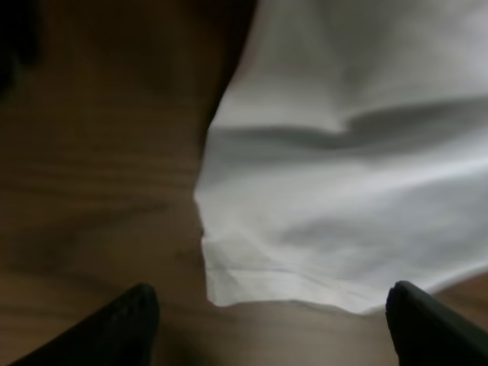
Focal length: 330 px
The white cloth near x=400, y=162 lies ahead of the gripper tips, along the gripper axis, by 6.8 cm.
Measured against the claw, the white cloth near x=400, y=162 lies right.
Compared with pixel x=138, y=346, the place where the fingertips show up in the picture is higher.
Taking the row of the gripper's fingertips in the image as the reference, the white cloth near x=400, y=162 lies above it.
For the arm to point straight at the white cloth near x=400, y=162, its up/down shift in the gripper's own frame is 1.5 cm up.
